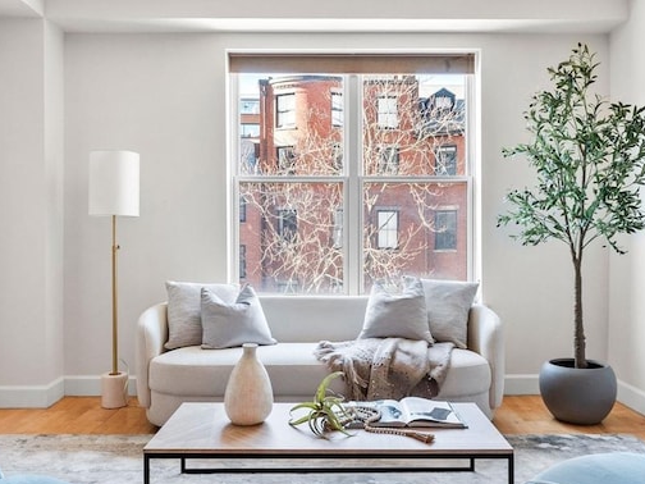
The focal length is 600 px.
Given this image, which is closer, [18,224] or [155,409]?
[155,409]

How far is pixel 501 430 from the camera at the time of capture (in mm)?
3573

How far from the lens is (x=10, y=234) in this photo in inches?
166

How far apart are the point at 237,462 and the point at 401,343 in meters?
1.20

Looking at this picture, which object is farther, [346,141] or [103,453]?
[346,141]

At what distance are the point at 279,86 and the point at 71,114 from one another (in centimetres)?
155

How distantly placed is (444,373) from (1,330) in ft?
9.90

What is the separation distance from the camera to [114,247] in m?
4.23

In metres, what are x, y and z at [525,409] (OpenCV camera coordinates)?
(1.36, 1.12, 4.02)

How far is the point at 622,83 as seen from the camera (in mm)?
4273

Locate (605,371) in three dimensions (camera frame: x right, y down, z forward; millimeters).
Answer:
(1710, 783, 3610)

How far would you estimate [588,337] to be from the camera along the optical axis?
4450mm

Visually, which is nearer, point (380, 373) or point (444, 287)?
point (380, 373)

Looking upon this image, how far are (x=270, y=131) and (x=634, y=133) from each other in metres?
2.47

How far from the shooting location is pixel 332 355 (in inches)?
141

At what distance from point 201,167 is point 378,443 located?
2764 mm

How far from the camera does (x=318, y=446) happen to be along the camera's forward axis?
232cm

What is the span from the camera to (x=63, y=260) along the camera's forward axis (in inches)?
176

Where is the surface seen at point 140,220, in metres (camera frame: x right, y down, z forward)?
(-1.34, -0.16, 4.48)

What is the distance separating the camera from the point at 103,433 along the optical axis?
360cm

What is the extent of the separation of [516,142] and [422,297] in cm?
143
